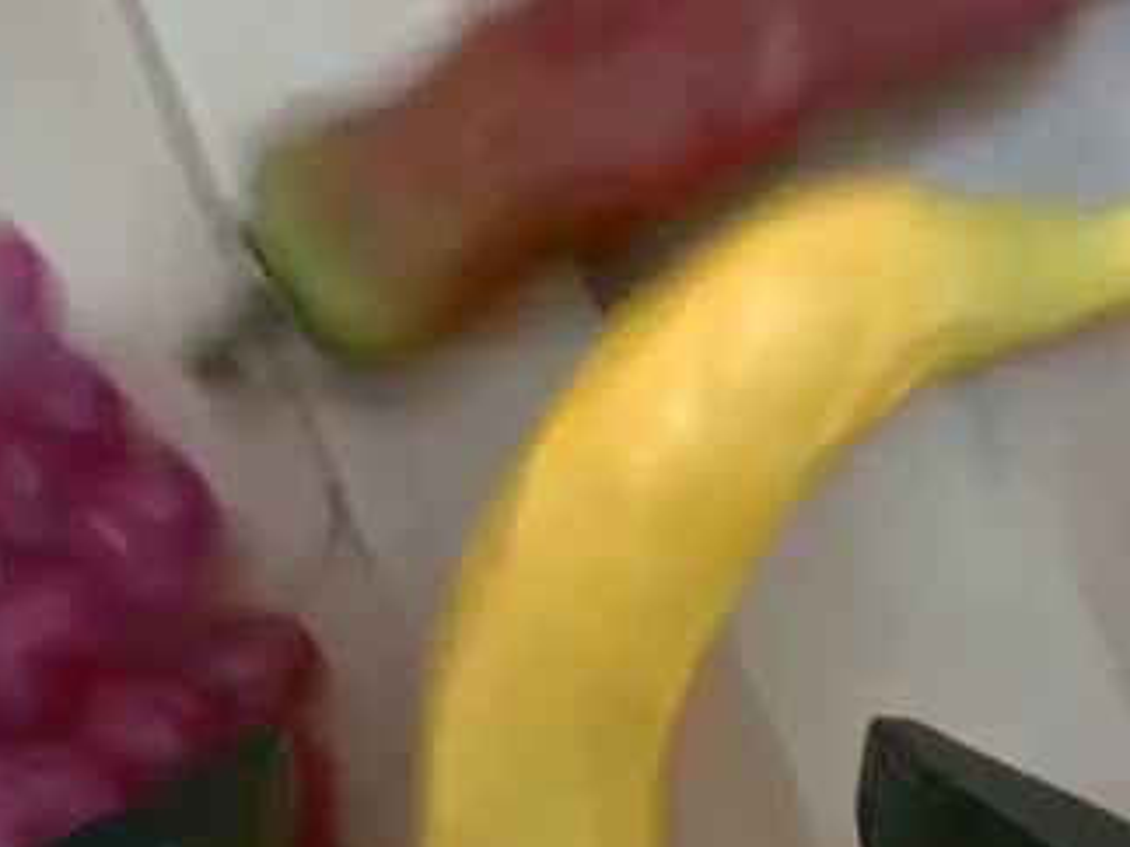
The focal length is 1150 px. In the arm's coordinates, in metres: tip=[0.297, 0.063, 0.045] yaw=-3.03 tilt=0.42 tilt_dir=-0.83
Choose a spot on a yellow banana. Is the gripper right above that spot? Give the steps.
Yellow banana: pixel (638, 642)
Where the gripper would land: (624, 741)
Gap right in the picture ≈ 0.001 m
Gap up in the picture ≈ 0.011 m
Picture right, in the arm's axes = (cos(yaw), sin(yaw)) = (cos(-3.03), sin(-3.03)) = (-0.994, -0.111)
Picture up, in the arm's axes = (-sin(yaw), cos(yaw)) = (0.111, -0.994)
Move = gap right × picture right + gap up × picture up = 0.001 × (-0.994, -0.111) + 0.011 × (0.111, -0.994) = (0.000, -0.011) m
Target = tip + move = (0.297, 0.063) + (0.000, -0.011) = (0.297, 0.052) m
Distance to move = √(0.000² + (-0.011)²) = 0.011 m
Lined up (within 0.02 m)? 0.011 < 0.02, so yes
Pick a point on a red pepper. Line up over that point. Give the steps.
Red pepper: pixel (673, 82)
Where the gripper would land: (624, 741)
Gap right in the picture ≈ 0.005 m
Gap up in the picture ≈ 0.075 m
Picture right, in the arm's axes = (cos(yaw), sin(yaw)) = (cos(-3.03), sin(-3.03)) = (-0.994, -0.111)
Picture up, in the arm's axes = (-sin(yaw), cos(yaw)) = (0.111, -0.994)
Move = gap right × picture right + gap up × picture up = 0.005 × (-0.994, -0.111) + 0.075 × (0.111, -0.994) = (0.003, -0.075) m
Target = tip + move = (0.297, 0.063) + (0.003, -0.075) = (0.300, -0.012) m
Distance to move = √(0.003² + (-0.075)²) = 0.075 m
Lined up to begin with (within 0.02 m)? 0.075 ≥ 0.02, so no
